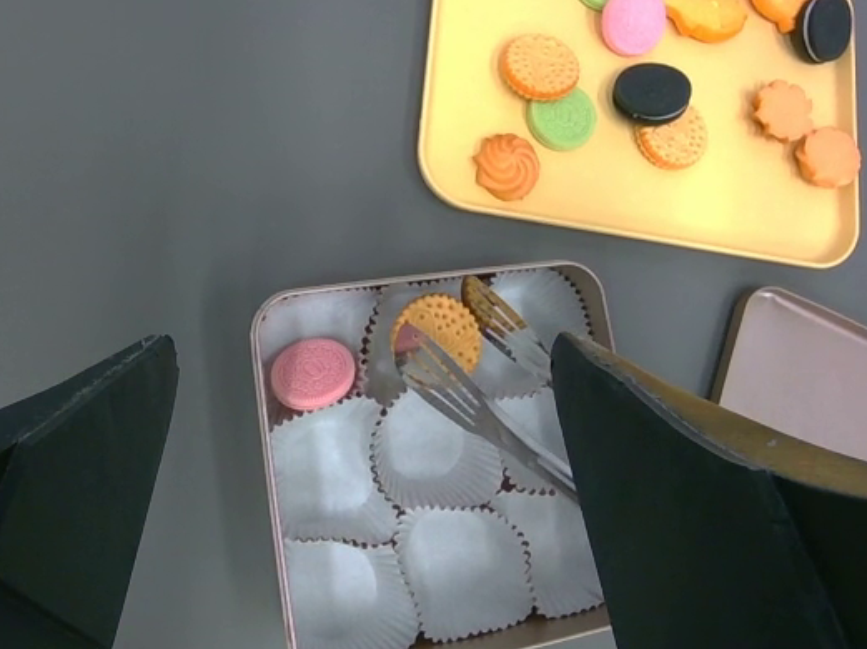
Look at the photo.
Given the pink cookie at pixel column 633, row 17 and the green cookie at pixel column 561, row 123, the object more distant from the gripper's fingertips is the pink cookie.
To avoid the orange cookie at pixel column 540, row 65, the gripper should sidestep left.
